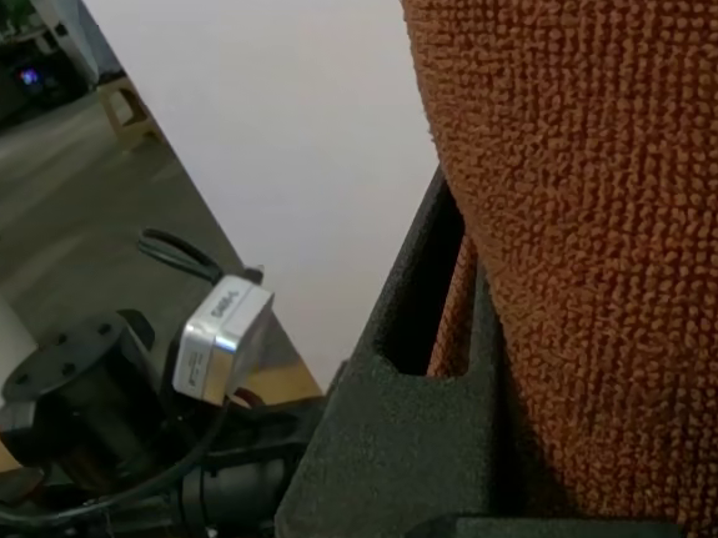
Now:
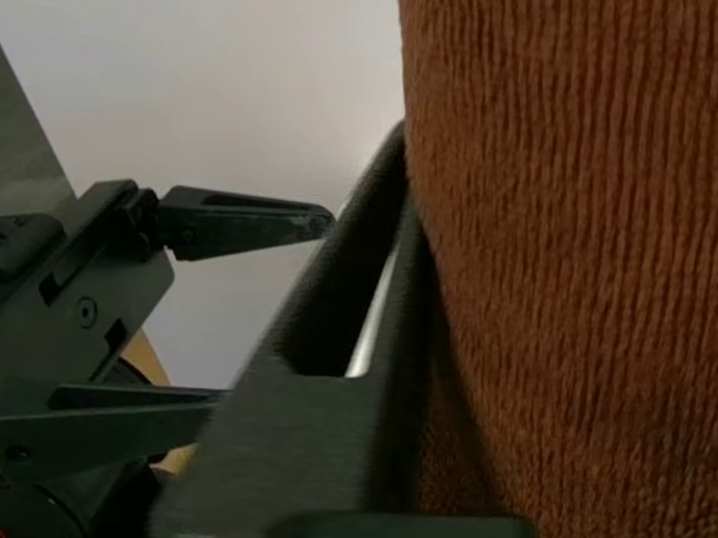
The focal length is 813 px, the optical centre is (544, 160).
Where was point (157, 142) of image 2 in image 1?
[350, 292]
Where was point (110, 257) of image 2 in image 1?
hidden
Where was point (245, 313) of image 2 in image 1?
hidden
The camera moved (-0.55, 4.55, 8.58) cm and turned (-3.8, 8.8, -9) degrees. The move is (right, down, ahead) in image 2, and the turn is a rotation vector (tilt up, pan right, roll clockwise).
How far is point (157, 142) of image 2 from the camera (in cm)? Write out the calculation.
Same point in image 1: (350, 292)
Lens distortion: small
Corrected for the turn = (350, 292) rotated by (3.8, -8.8, 9) degrees = (199, 199)
Parallax in y = 199 - 142 = 57 px
Pixels from centre = 199 - 160 = 39 px
Depth = (focal length · move down - pixels from centre · move ahead) / parallax = (813 · 4.55 - 39 · 8.58) / 57 = (3699.15 - 334.62) / 57 = 3364.53 / 57 = 59.0 cm
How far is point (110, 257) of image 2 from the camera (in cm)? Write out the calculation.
Same point in image 1: hidden, so can't triangulate
Estimated depth ≈ 29.6 cm
